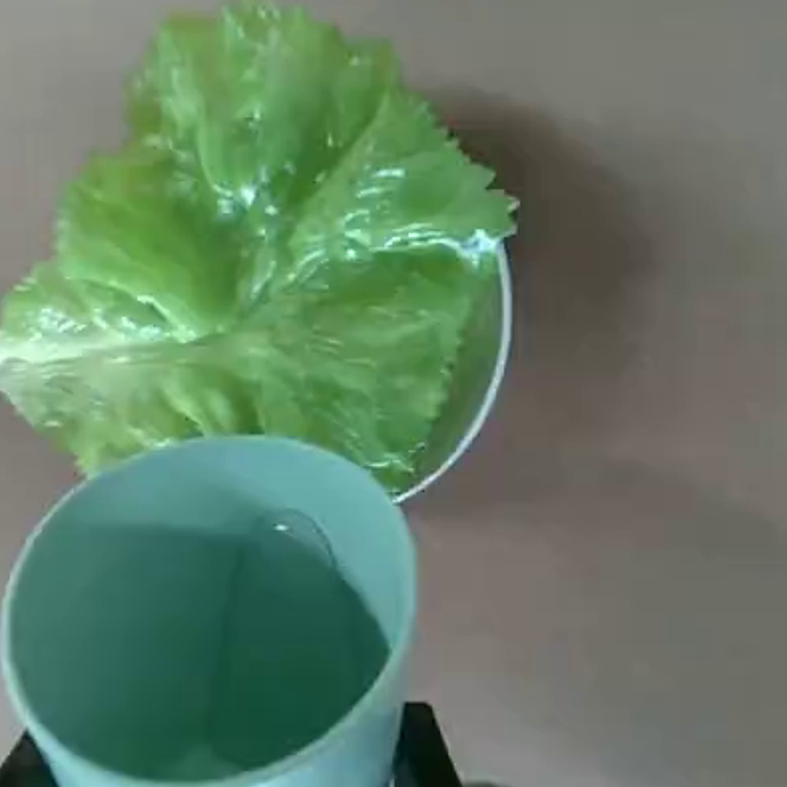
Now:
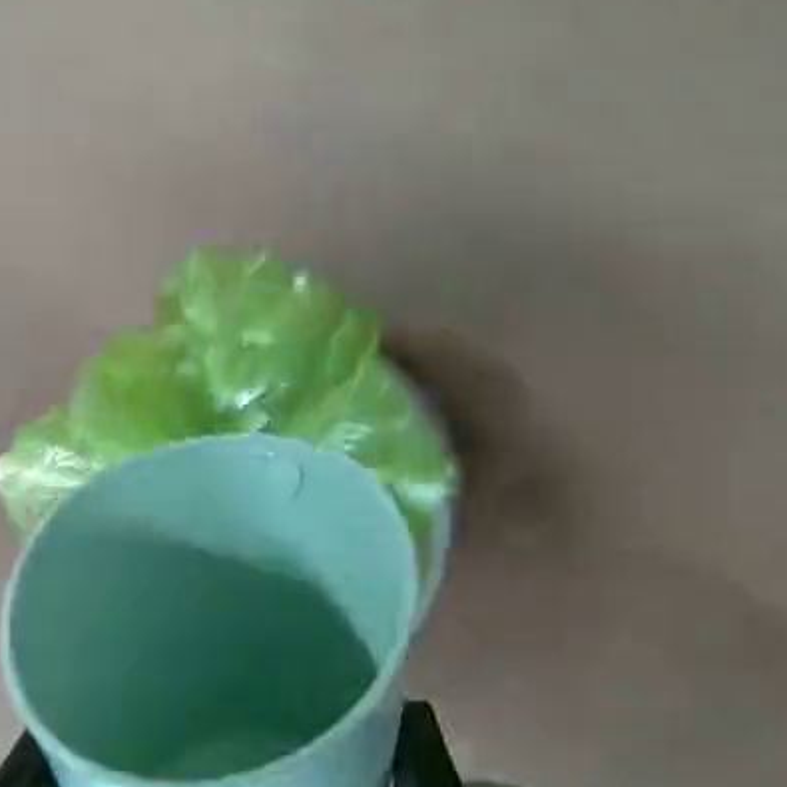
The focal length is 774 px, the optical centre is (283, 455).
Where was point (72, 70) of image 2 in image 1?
out of view
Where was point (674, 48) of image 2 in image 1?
out of view
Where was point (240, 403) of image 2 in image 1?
[244, 201]
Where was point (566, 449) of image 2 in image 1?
[611, 190]
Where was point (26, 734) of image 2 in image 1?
on the gripper
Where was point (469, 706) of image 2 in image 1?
[548, 506]
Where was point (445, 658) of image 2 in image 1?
[513, 461]
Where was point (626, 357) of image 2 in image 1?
[663, 64]
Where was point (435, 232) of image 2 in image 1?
out of view
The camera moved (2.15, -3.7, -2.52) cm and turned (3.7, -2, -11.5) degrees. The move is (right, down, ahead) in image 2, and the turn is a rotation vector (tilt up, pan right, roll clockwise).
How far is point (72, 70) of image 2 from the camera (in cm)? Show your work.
In image 1: out of view, so can't triangulate
Estimated depth: about 31.8 cm
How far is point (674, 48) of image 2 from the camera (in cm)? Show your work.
In image 1: out of view, so can't triangulate
Estimated depth: about 20.7 cm
